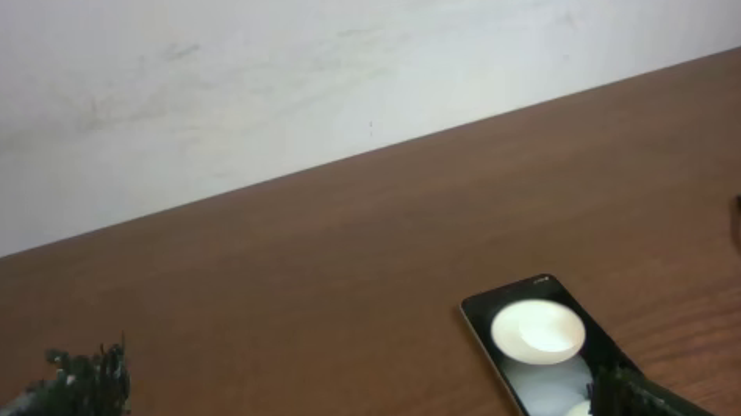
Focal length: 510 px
The phone is located 22.4 cm from the end effector's fingertips.
